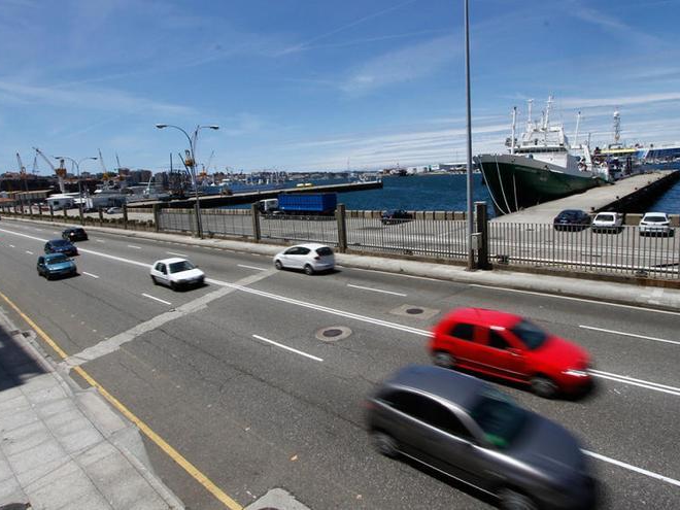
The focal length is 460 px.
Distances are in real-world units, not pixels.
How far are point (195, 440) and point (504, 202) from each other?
2145 inches

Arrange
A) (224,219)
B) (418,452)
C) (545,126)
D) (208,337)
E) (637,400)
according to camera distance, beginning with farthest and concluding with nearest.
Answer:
(545,126)
(224,219)
(208,337)
(637,400)
(418,452)

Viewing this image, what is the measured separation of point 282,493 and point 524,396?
5293 mm

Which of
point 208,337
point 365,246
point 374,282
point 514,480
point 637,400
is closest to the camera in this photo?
point 514,480

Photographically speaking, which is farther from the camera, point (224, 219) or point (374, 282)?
point (224, 219)

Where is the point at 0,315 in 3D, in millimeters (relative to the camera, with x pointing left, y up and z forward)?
(13644, -2452, 19170)

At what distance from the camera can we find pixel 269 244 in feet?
115

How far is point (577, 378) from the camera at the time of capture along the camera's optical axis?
892cm

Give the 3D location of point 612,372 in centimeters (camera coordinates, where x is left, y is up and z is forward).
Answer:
(-609, -262, 1006)

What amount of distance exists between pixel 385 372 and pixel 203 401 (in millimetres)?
4096

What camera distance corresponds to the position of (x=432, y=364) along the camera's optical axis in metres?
11.1

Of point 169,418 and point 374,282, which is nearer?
point 169,418

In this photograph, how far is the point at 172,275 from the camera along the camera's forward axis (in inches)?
837

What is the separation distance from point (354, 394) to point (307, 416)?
122 cm

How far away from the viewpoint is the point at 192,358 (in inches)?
503

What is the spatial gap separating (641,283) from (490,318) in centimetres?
1052

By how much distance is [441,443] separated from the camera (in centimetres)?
675

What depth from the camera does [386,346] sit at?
40.7ft

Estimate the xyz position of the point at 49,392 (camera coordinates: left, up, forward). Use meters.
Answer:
(6.89, -3.27, 11.28)

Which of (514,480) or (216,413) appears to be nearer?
(514,480)

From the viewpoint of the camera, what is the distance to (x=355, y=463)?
754 cm

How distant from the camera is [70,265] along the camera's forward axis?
2679 centimetres

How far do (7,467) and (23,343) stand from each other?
840 centimetres
